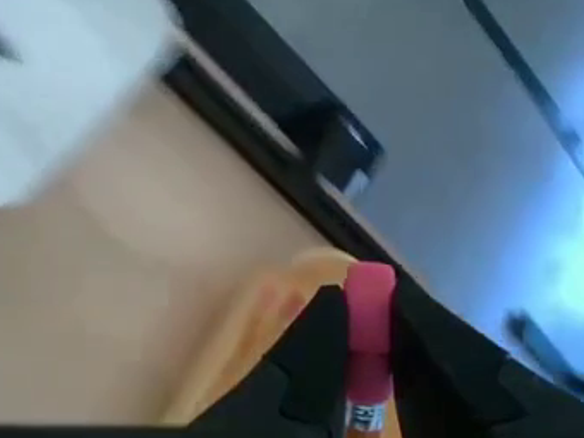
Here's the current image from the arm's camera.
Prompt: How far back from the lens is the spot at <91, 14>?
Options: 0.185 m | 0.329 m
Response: 0.329 m

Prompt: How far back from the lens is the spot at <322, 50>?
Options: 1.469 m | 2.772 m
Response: 1.469 m

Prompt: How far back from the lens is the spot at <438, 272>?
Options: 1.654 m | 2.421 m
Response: 1.654 m

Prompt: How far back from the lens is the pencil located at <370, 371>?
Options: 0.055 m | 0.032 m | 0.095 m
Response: 0.095 m

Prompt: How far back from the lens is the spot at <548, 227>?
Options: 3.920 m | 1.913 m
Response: 1.913 m

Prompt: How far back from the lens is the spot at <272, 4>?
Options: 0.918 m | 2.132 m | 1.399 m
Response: 1.399 m

